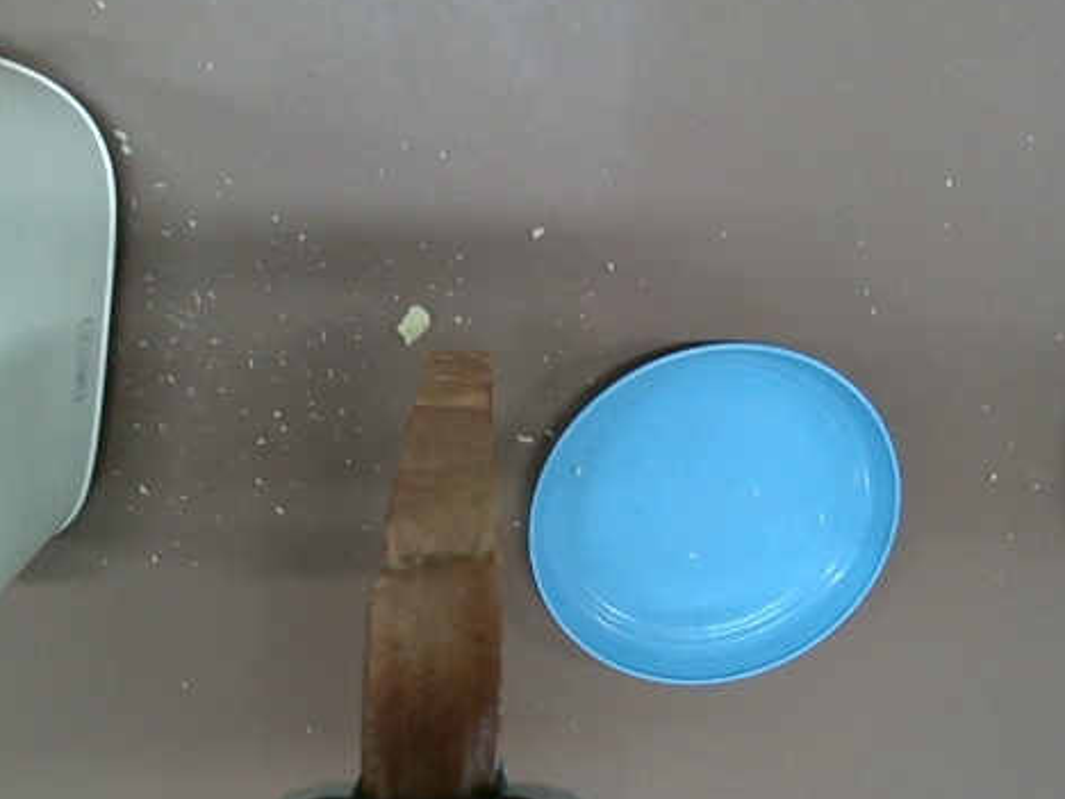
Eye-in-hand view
Q1. I'd like to know the width of the blue plate at x=713, y=513.
A1. 19.7 cm

